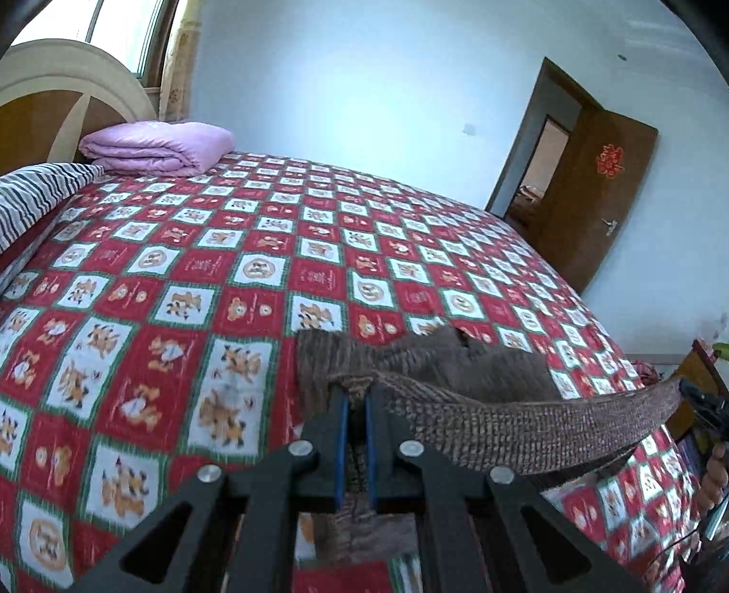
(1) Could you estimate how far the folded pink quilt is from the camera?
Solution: 64.4 cm
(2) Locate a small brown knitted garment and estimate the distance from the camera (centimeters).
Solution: [460, 374], 37.3 cm
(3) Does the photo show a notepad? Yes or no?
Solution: No
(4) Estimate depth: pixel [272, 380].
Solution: 29.4 cm
